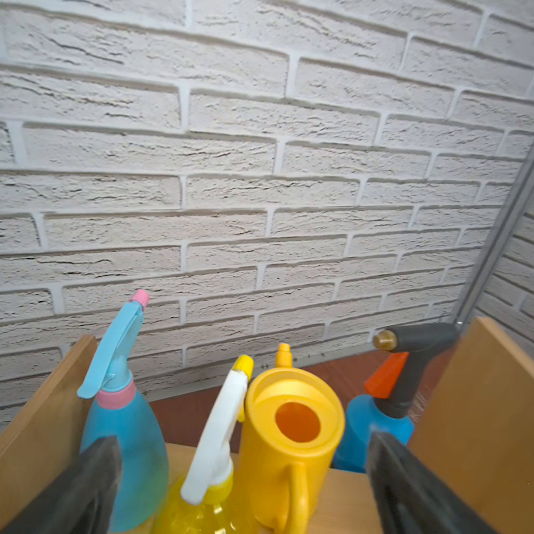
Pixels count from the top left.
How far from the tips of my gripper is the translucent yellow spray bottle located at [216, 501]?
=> 138 mm.
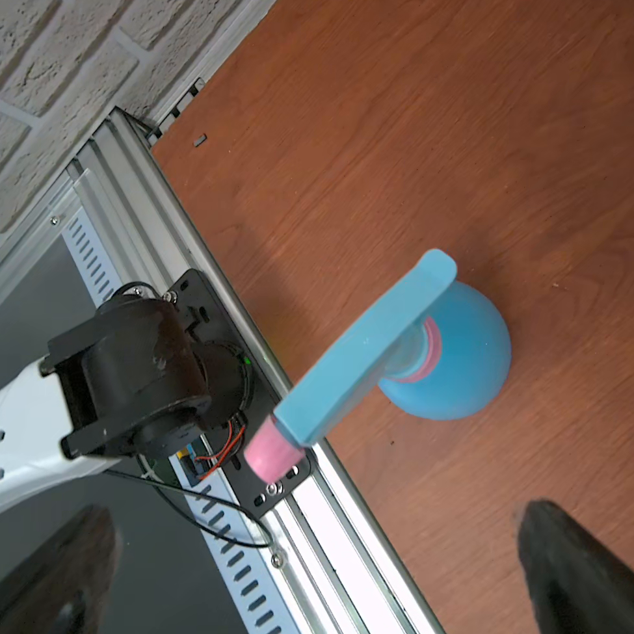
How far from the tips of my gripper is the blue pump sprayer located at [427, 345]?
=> 88 mm.
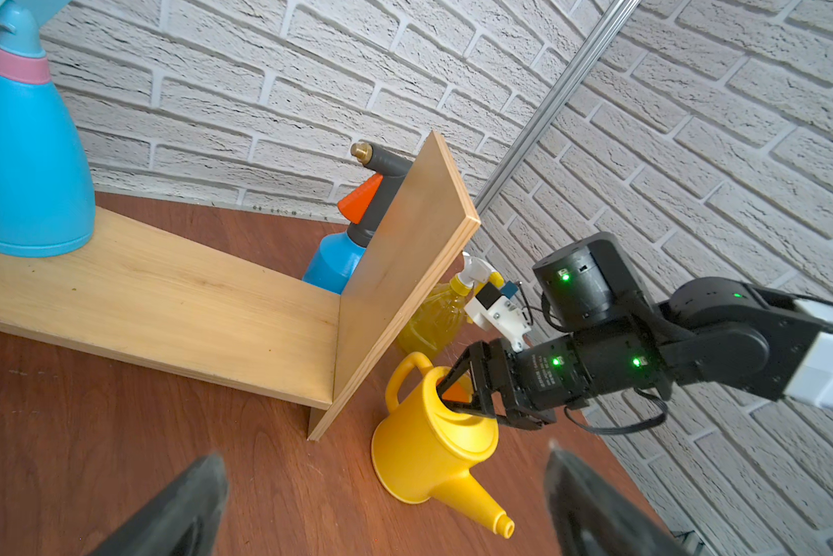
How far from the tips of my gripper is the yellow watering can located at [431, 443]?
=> 266 mm.
